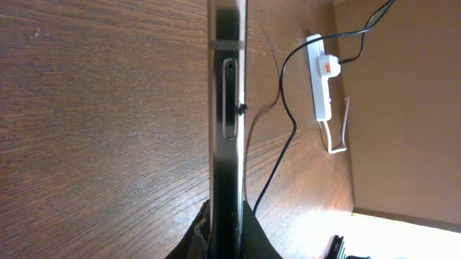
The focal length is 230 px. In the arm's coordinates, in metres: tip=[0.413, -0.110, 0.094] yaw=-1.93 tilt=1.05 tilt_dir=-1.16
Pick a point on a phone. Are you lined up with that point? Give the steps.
Phone: at (226, 108)
Spot straight below the gripper: (106, 195)
Error right in the picture ≈ -0.032 m, after correcting for the viewing angle (in raw pixels, the point is right of the landing spot)
Error up in the picture ≈ 0.032 m
Picture right, in the arm's axes = (cos(yaw), sin(yaw)) = (cos(-1.93), sin(-1.93)) = (-0.352, -0.936)
Picture up, in the arm's axes = (-sin(yaw), cos(yaw)) = (0.936, -0.352)
Move = error right · picture right + error up · picture up = -0.032 · (-0.352, -0.936) + 0.032 · (0.936, -0.352) = (0.041, 0.019) m
Target = tip + move = (0.413, -0.110) + (0.041, 0.019) = (0.454, -0.091) m
Distance to move = √(0.041² + 0.019²) = 0.045 m
Lined up (within 0.02 m)? 0.045 ≥ 0.02, so no
